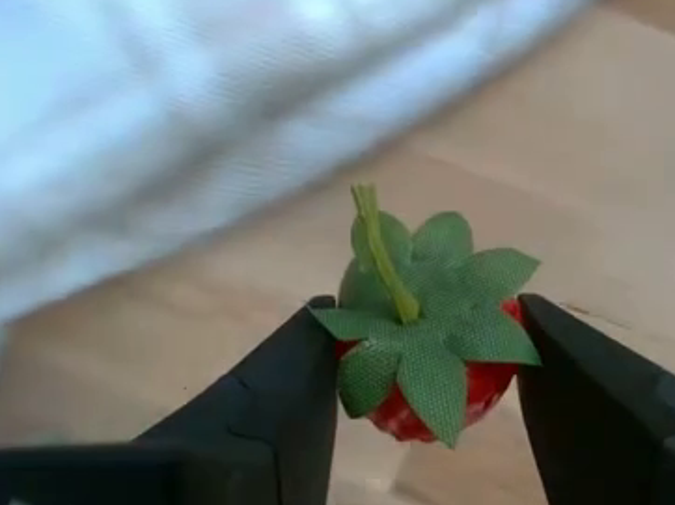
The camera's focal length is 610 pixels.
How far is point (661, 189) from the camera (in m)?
0.140
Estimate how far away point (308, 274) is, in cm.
15.2
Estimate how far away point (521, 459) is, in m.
0.158
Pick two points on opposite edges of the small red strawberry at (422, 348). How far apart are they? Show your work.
Physical size ≈ 4.0 cm
Edges: (395, 437), (464, 216)
Size in pixels = √((464 − 395)² + (437 − 216)²) = 232 px
